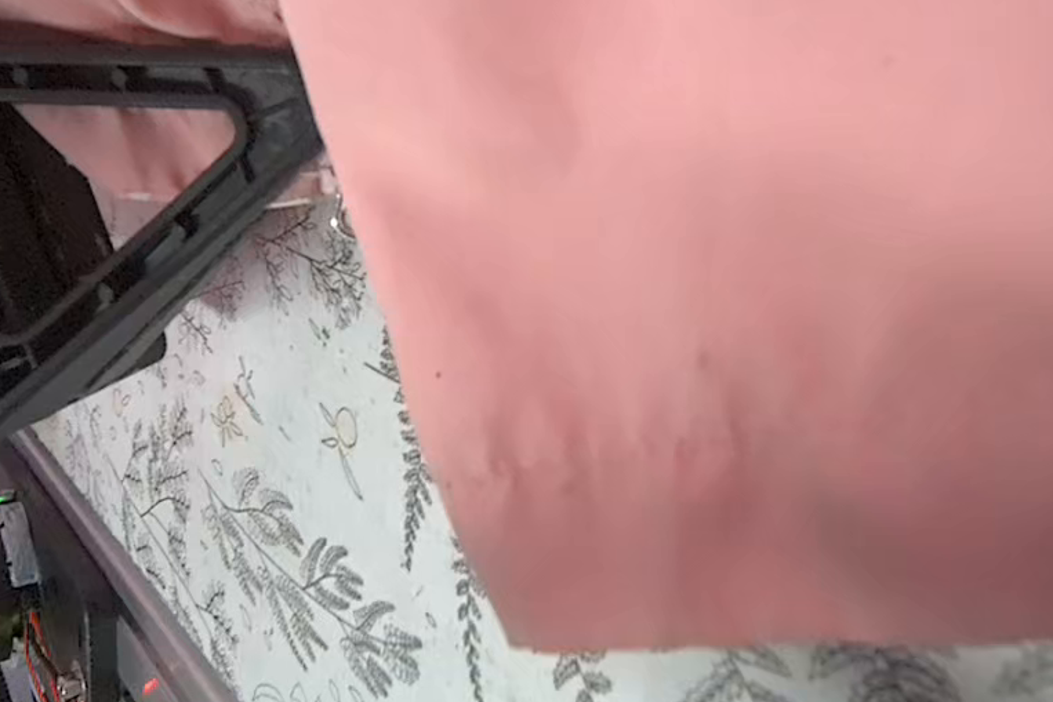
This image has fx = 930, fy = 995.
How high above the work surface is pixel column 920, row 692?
It's 0.0 centimeters up.
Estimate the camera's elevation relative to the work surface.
The camera is at 8.9 centimeters.
